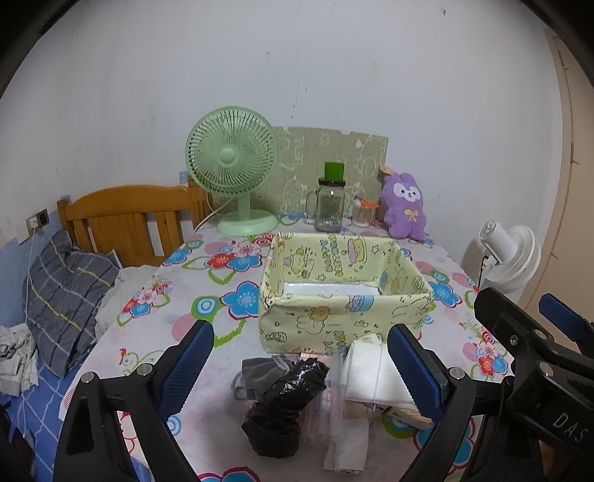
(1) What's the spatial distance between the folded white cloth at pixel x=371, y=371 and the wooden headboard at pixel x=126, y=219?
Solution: 37.5 in.
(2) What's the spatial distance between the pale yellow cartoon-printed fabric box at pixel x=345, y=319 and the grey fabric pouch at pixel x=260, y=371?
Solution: 4.1 in.
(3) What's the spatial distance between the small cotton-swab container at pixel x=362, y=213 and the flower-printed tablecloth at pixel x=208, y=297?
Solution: 19.1 in.
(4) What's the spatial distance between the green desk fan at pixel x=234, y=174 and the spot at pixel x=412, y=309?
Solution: 16.9 in.
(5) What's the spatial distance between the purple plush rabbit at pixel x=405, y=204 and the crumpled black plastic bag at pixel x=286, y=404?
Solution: 23.3 in.
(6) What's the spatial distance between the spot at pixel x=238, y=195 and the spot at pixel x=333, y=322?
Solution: 16.0 in.
